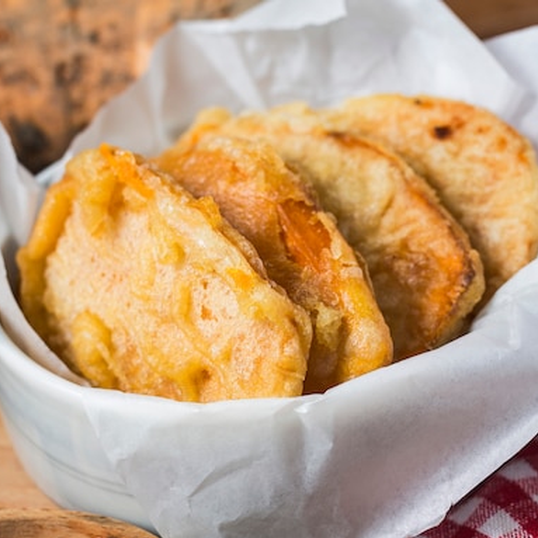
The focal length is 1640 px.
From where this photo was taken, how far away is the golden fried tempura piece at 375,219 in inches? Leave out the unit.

15.1

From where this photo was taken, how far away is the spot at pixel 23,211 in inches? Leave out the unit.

16.5

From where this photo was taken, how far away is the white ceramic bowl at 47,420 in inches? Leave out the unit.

14.5

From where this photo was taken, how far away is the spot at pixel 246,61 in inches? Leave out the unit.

18.2

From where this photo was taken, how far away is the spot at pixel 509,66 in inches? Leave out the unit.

17.5

